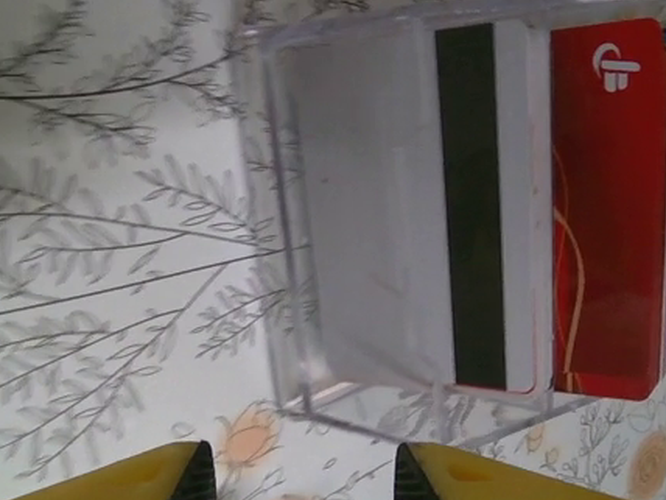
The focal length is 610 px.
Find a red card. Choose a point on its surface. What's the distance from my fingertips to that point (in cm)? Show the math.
Where the fingertips would meet: at (307, 469), depth ≈ 9.4 cm
Red card: at (613, 114), depth ≈ 13.5 cm
Ahead = object depth − fingertip depth = 13.5 − 9.4 = 4.1 cm
Right of the fingertips ≈ 6.9 cm
Down from the fingertips ≈ -6.4 cm
Distance = √(ahead² + right² + down²) = √(4.1² + 6.9² + (-6.4)²) = 10.3 cm
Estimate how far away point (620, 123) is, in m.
0.14
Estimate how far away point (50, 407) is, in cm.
13.7
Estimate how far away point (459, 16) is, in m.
0.13
